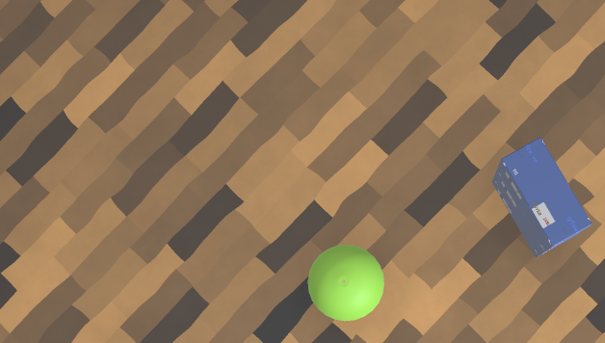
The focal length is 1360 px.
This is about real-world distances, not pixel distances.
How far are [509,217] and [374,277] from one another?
0.522 feet

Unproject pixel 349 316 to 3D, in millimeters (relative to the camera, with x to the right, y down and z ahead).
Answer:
(46, 141, 1331)

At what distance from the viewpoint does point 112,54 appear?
4.712 feet

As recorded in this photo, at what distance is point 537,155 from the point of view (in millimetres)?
1185

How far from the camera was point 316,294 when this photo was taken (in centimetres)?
133.0

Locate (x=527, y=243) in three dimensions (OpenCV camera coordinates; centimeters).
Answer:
(22.7, 7.2, 137.0)

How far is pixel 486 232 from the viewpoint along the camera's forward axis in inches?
54.25

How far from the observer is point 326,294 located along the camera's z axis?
132.2 centimetres

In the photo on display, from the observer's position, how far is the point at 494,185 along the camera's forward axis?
1371mm

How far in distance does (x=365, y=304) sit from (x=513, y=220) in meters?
0.180

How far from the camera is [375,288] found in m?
1.326

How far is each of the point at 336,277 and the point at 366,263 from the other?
33 mm

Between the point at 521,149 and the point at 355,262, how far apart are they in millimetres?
223

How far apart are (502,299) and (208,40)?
1.326 ft

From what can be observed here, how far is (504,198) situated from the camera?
1351 mm

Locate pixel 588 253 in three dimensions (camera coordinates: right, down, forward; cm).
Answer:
(28.8, 8.3, 136.6)

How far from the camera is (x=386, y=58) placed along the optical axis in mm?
1408

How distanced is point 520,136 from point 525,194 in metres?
0.213
